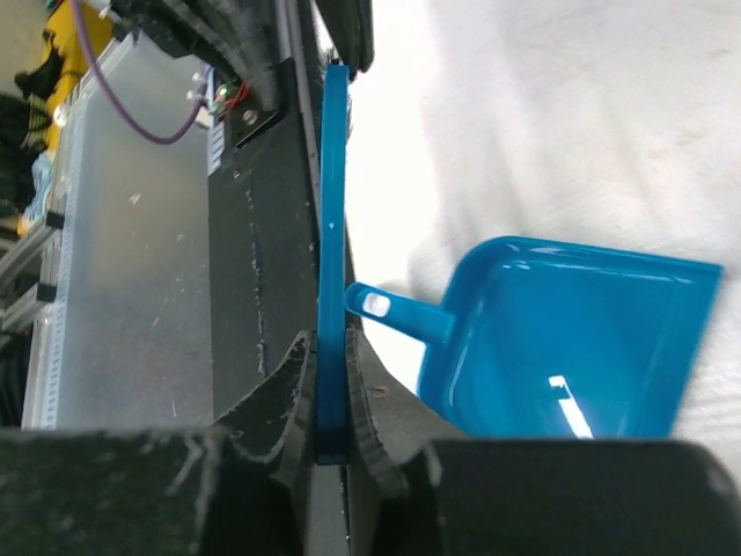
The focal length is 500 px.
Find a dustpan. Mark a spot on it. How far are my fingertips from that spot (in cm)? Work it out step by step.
Where the fingertips would meet: pixel (328, 337), depth ~ 14.9 cm
Dustpan: pixel (559, 333), depth ~ 24.8 cm
Forward = object depth - fingertip depth = 24.8 - 14.9 = 9.9 cm
Right of the fingertips ~ 11.5 cm
Down from the fingertips ~ 1.0 cm
Straight-line distance = sqrt(forward**2 + right**2 + down**2) = sqrt(9.9**2 + 11.5**2 + 1.0**2) = 15.2 cm
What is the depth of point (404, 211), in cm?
33.3
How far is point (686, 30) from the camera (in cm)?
24.3
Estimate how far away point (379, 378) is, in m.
0.10
